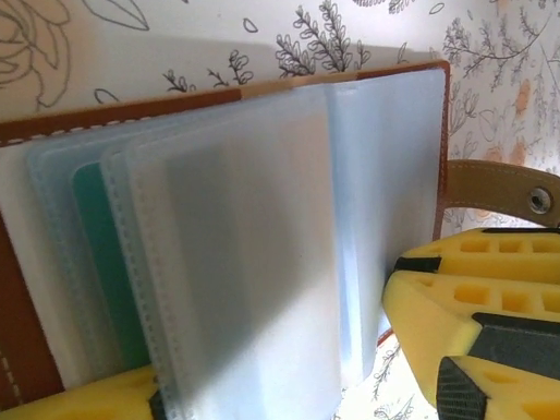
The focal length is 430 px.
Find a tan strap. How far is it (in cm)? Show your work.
Location: (527, 193)
Edge pixels: (504, 213), (513, 165)
Span in pixels = sqrt((513 - 504)^2 + (213 - 165)^2) = 49 px
Physical span: about 1.9 cm
Depth = focal length * physical span / span in pixels = 430 * 1.9 / 49 = 16.7 cm
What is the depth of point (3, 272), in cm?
7.1
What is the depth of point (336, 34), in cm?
11.8
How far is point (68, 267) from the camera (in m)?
0.076
